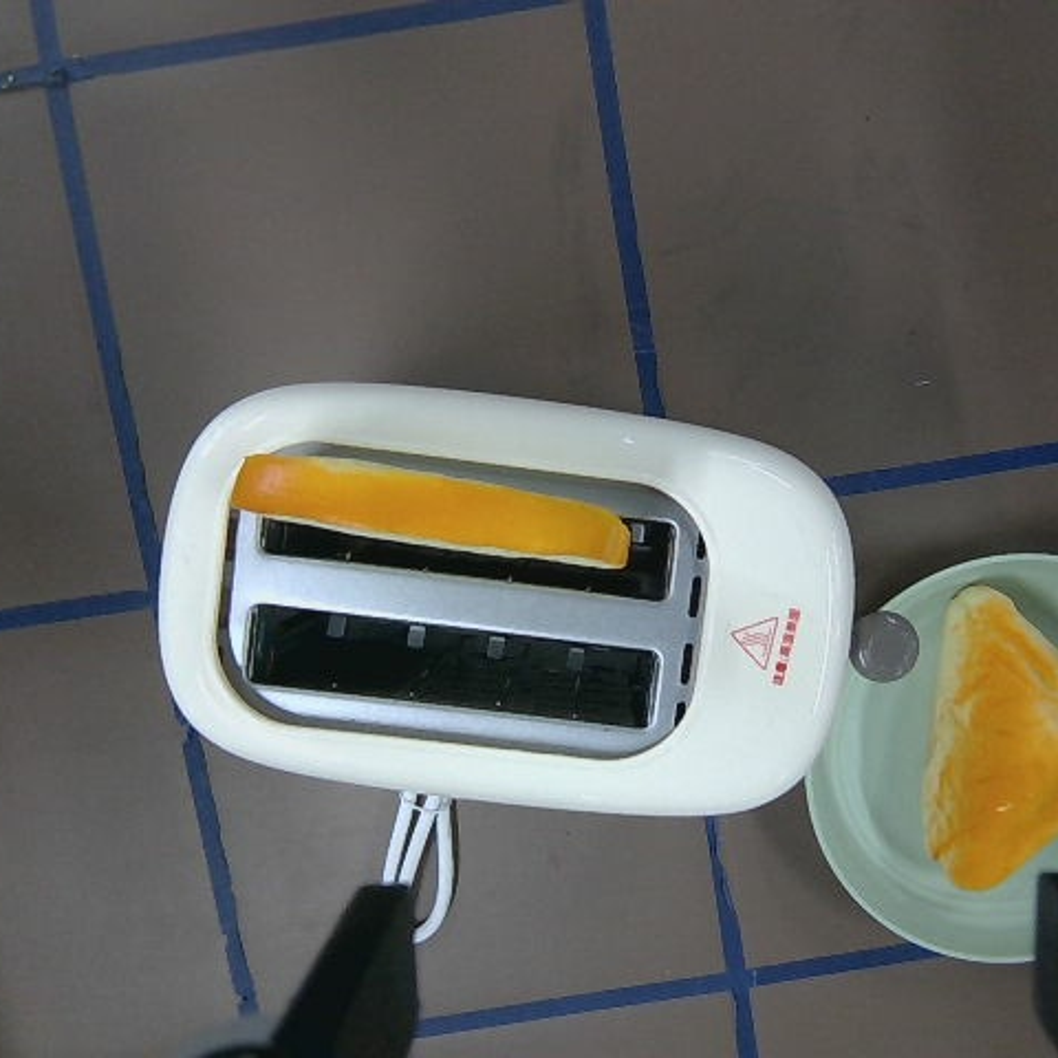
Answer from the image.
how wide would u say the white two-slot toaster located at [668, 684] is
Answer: 12.8 centimeters
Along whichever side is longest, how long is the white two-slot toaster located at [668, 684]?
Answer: 21.8 centimeters
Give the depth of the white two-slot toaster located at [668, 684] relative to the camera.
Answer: 32.9 centimeters
